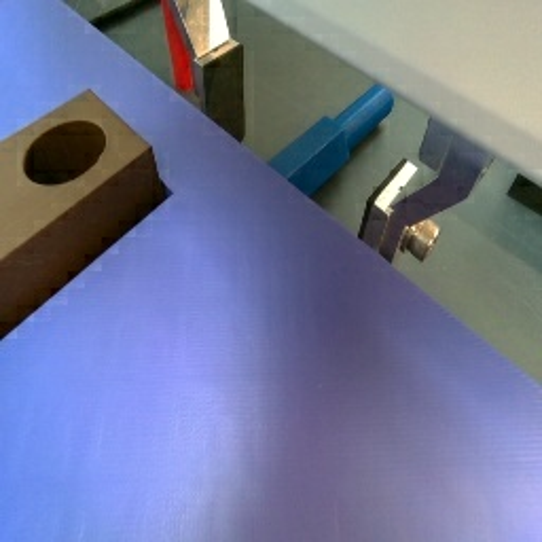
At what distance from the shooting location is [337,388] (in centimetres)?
6.2

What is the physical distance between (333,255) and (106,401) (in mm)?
53

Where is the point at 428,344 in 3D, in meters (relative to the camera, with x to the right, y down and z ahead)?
(0.033, 0.011, 0.066)

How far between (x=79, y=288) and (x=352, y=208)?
12.3 cm

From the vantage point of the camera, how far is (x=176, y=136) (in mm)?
98

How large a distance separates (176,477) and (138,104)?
0.088 meters

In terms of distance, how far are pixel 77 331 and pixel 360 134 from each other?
0.149 metres

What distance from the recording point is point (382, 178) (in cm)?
16.9

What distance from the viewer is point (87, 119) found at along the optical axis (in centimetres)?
8.6

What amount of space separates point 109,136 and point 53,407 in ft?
0.163

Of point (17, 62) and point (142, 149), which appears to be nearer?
point (142, 149)

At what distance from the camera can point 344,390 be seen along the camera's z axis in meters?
0.062

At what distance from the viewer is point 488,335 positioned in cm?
12.7

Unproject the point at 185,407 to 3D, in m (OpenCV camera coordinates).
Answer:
(-0.015, 0.019, 0.061)

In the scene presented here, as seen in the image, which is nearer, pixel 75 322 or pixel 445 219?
pixel 75 322

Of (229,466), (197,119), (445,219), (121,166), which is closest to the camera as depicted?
(229,466)

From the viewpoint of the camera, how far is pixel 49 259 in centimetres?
7.3

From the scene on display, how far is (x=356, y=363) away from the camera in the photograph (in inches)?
2.55

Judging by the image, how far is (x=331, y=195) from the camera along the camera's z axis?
164 mm

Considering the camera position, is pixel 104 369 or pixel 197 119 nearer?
pixel 104 369

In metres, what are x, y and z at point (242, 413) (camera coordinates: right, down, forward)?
(-0.004, 0.019, 0.060)

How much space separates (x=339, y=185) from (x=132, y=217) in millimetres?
112

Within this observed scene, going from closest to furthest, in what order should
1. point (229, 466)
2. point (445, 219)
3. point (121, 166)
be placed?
point (229, 466)
point (121, 166)
point (445, 219)
